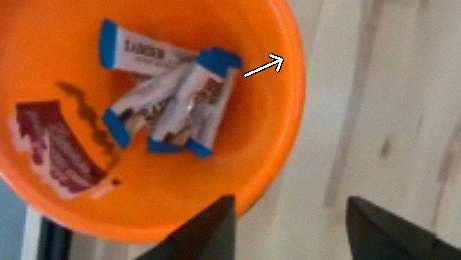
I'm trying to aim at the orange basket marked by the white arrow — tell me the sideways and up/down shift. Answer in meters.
Left by 0.001 meters and up by 0.043 meters.
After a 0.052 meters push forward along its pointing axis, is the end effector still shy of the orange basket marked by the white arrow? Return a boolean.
True
